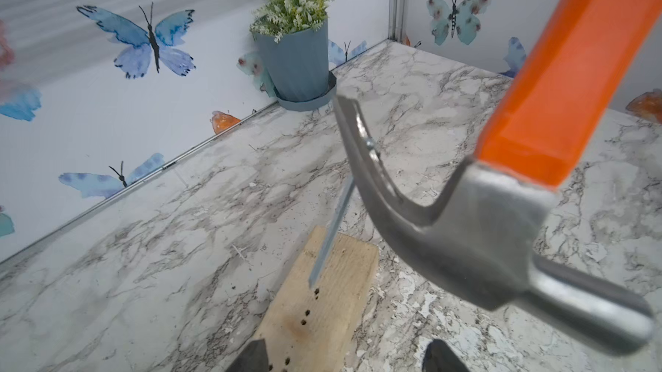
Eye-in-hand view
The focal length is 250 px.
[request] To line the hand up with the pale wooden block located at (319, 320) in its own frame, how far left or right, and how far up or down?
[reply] 0.8 in left and 4.2 in down
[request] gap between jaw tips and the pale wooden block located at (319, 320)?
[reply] 5.9 in
